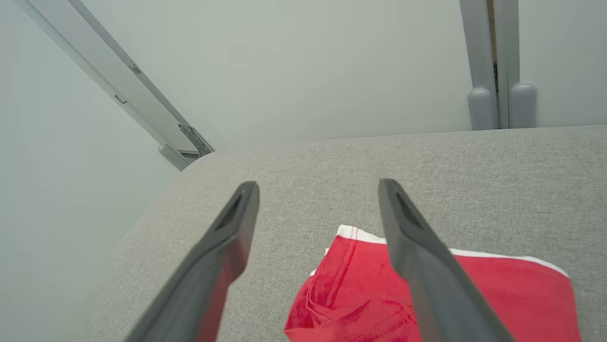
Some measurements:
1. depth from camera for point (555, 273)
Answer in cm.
I'd say 18 centimeters.
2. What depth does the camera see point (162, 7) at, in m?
0.77 meters or so.
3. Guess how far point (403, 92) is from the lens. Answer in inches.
25 inches, roughly.
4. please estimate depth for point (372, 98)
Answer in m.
0.68 meters or so.
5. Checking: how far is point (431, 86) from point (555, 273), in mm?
I'd say 485 millimeters.
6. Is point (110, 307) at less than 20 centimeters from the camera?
No.
